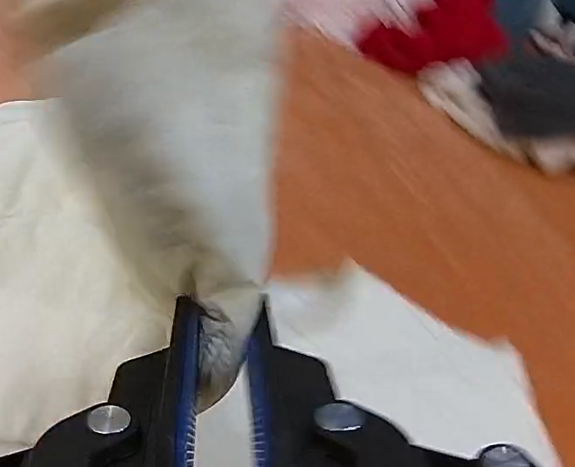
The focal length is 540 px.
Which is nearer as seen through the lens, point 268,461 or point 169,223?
point 268,461

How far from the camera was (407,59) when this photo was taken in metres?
1.194

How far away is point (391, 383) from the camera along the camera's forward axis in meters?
0.424

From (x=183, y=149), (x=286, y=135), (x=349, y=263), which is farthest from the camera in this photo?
(x=286, y=135)

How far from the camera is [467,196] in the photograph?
82.4cm

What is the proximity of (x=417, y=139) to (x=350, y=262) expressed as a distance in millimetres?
438

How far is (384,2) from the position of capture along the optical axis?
1.267m

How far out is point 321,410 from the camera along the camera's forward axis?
0.277 ft

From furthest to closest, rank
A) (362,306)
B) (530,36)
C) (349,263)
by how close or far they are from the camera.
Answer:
(530,36) → (349,263) → (362,306)

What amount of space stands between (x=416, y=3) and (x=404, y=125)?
551mm

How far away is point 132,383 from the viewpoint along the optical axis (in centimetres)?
9.1

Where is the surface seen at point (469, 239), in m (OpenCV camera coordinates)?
(0.250, 0.012, 0.712)

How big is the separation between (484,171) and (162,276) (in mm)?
909

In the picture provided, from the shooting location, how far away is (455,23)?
49.82 inches

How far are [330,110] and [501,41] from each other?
775 millimetres

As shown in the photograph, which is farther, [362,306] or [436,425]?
[362,306]

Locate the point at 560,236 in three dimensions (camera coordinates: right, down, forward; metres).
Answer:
(0.477, 0.014, 0.854)

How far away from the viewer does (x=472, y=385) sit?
0.450 m

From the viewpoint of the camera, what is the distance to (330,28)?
1212 mm

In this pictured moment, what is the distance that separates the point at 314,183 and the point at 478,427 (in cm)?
36.6

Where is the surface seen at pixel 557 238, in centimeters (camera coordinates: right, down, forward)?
(46.2, 1.8, 84.2)

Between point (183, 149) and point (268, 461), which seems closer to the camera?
point (268, 461)

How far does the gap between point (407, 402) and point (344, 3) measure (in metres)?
1.066
